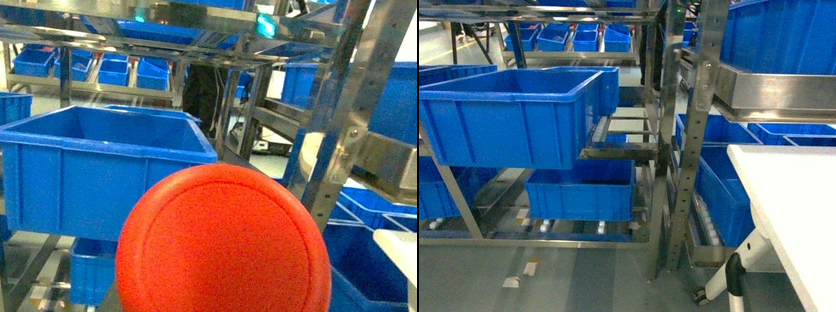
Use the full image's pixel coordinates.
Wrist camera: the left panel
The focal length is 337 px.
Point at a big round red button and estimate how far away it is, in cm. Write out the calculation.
Position in the image: (223, 270)
Edge pixels: (116, 267), (330, 267)
Apparent size = 330 − 116 = 214 px
Physical size ≈ 4.2 cm
Distance = focal length × physical size / apparent size = 337 × 4.2 / 214 = 6.6 cm
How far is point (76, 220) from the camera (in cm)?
56.8
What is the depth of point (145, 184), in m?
0.538
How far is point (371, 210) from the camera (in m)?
1.391
